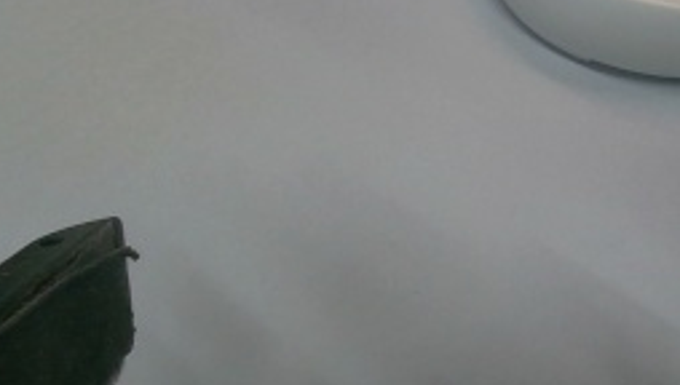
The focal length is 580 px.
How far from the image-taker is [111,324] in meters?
0.08

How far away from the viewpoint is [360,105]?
7.36 inches

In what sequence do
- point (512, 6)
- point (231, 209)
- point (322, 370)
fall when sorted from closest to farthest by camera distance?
point (322, 370) < point (231, 209) < point (512, 6)

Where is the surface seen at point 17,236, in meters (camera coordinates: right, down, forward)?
(-0.086, 0.012, 0.157)

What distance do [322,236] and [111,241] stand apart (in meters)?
0.08

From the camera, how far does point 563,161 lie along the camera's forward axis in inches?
6.74

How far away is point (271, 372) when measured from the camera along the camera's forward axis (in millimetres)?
133

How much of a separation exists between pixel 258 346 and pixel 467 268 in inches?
2.21

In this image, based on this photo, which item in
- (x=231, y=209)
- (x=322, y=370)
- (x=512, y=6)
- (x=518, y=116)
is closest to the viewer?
(x=322, y=370)

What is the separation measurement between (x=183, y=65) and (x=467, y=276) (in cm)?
11.9

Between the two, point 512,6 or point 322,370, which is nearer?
point 322,370

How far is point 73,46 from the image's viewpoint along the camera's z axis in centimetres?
20.6

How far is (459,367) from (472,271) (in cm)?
2.6

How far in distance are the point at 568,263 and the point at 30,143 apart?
6.27 inches

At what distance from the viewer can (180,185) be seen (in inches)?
6.57

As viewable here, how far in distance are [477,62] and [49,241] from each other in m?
0.16

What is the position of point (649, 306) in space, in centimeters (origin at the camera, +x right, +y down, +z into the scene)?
(7.7, 2.8, 14.2)

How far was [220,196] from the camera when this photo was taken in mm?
164

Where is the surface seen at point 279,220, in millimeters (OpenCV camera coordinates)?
(-16, 8, 159)

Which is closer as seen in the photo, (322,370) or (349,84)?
(322,370)

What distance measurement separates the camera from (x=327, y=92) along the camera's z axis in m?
0.19

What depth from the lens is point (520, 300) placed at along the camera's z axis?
143 mm

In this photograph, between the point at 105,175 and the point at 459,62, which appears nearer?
the point at 105,175
